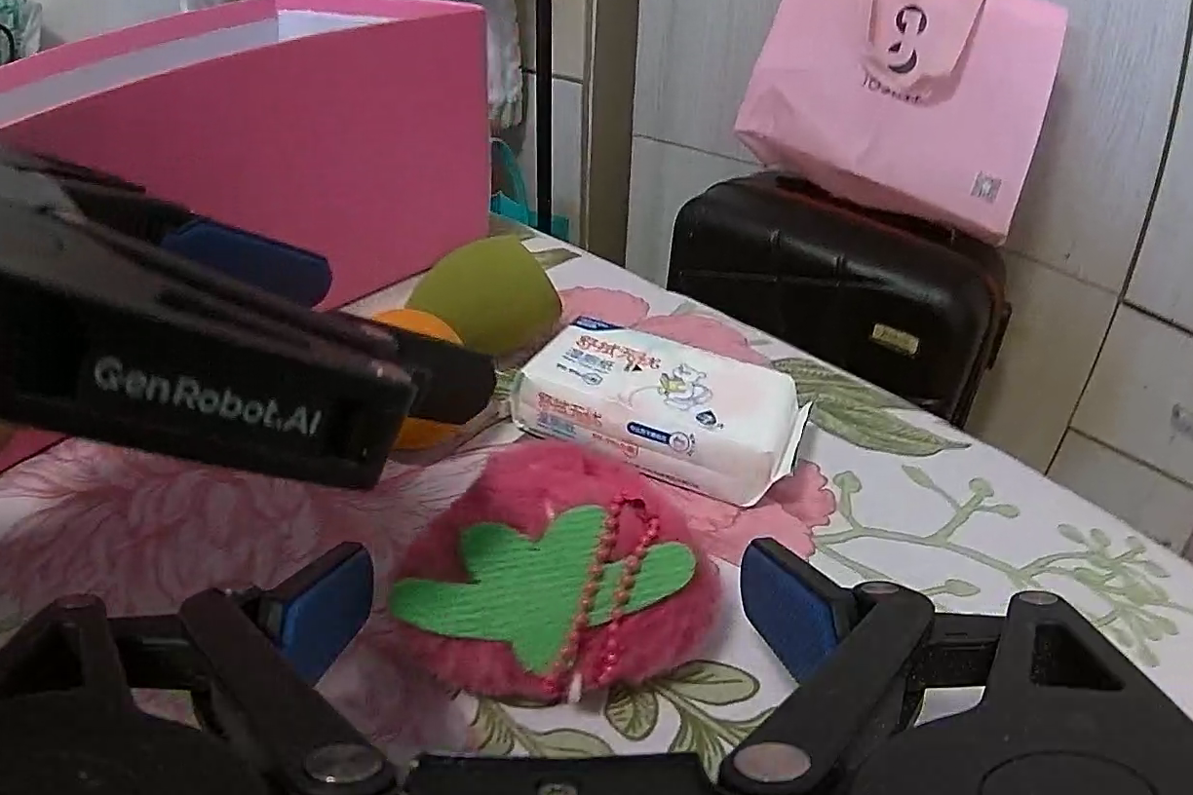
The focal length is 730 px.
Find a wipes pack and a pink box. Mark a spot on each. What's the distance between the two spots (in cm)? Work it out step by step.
Wipes pack: at (703, 422), depth: about 19.7 cm
Pink box: at (325, 123), depth: about 24.0 cm
Difference across the image: about 16.2 cm
Depth difference = 24.0 - 19.7 = 4.3 cm
Total distance = sqrt(difference across the image^2 + depth difference^2) = sqrt(16.2^2 + 4.3^2) = 16.8 cm
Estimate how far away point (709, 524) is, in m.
0.20
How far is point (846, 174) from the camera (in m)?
0.68
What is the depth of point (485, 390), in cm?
17.5
